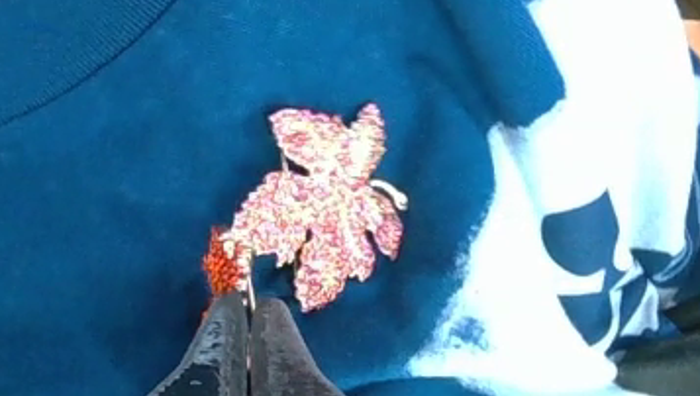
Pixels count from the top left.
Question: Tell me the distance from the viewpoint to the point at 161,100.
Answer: 17.4 cm

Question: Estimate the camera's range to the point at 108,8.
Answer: 16.6 cm

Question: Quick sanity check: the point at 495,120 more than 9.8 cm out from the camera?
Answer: yes

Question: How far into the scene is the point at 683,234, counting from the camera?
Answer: 22.6 cm

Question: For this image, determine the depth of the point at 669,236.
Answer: 22.2 cm

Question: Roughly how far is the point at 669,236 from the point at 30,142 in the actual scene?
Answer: 15.6 cm

